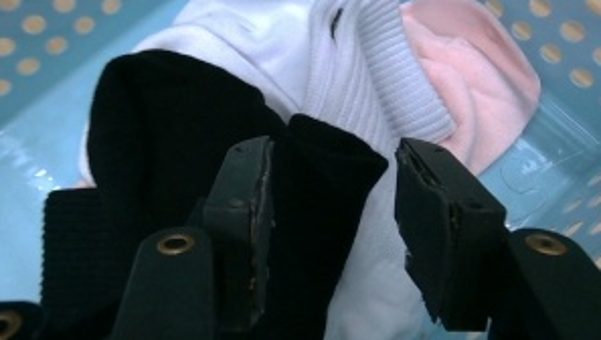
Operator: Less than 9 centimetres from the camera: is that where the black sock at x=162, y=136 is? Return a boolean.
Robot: false
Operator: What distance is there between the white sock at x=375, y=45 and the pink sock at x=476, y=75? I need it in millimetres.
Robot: Around 47 millimetres.
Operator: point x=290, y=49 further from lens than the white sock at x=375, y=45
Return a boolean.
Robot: true
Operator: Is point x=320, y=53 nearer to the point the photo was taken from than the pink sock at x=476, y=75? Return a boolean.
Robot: true
